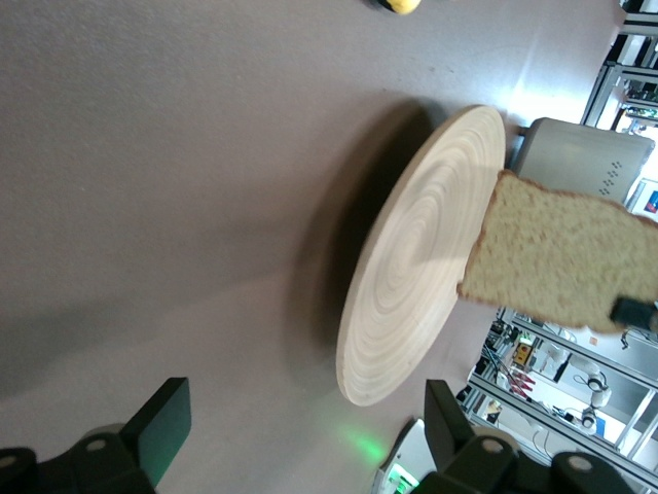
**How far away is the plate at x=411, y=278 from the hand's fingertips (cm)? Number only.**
28.9

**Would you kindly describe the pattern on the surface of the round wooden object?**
Concentric wood-grain rings

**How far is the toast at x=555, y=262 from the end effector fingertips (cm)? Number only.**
21.8

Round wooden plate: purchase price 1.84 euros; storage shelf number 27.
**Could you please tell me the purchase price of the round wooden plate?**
1.84 euros

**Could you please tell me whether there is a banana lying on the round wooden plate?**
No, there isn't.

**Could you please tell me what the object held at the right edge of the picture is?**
It is a slice of bread.

